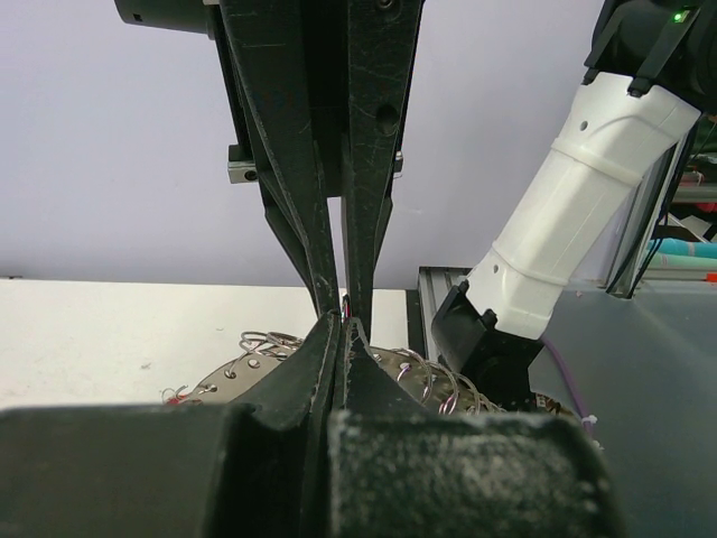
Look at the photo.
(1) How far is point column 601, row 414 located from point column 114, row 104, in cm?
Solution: 72cm.
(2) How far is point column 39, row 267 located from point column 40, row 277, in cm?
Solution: 2cm.
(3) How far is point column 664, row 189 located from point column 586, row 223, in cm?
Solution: 35cm.
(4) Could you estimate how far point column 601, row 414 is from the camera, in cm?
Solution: 46cm.
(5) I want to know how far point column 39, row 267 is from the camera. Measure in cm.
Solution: 75cm.
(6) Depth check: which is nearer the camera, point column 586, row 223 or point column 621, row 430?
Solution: Point column 586, row 223.
